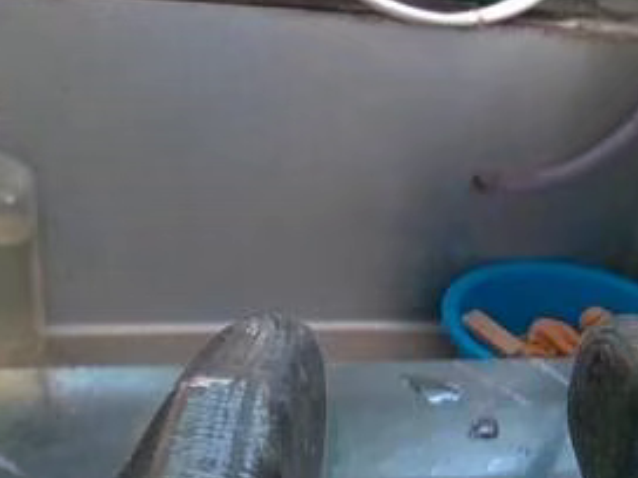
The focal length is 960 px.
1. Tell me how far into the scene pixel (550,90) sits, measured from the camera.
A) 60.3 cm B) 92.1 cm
A)
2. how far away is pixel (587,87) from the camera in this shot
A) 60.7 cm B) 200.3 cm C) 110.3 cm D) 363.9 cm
A)
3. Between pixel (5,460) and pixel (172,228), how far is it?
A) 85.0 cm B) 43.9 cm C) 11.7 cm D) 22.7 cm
B)
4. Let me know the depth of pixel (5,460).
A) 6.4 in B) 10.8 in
A)
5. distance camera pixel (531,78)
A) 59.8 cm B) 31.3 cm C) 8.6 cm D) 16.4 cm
A)
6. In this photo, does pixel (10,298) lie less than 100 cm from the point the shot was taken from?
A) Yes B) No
A)
